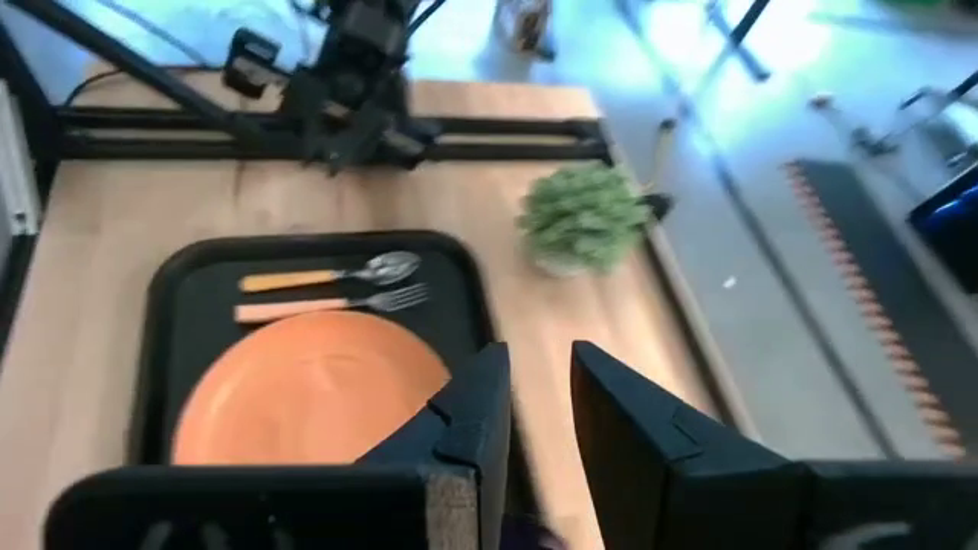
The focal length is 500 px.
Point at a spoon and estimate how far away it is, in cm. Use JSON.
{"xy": [388, 268], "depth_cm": 59.6}
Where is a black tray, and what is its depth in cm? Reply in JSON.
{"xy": [191, 329], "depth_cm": 51.0}
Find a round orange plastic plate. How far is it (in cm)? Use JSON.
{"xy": [317, 387], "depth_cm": 50.3}
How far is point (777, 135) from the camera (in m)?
2.581
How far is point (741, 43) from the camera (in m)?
3.053
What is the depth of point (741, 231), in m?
2.103
